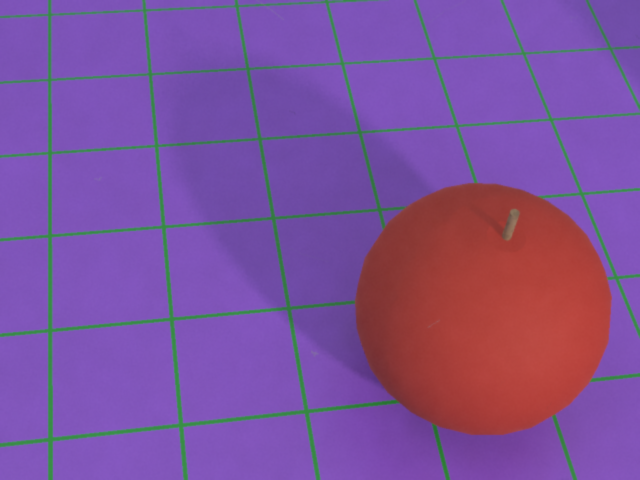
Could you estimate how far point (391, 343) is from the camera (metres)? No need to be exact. 0.28 m.
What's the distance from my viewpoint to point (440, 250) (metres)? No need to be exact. 0.27 m.
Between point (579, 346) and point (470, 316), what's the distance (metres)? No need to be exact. 0.03 m.
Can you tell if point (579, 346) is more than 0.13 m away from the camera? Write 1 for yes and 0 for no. 1
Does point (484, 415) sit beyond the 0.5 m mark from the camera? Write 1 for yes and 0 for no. 0
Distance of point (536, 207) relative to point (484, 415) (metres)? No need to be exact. 0.06 m.
